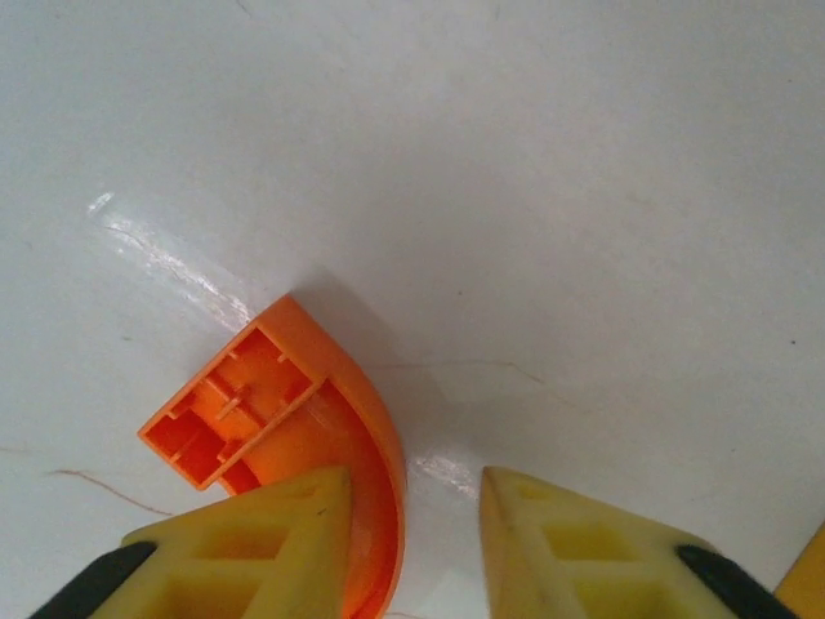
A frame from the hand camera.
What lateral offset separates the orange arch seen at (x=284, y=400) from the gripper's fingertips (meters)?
About 0.023 meters left, I think.
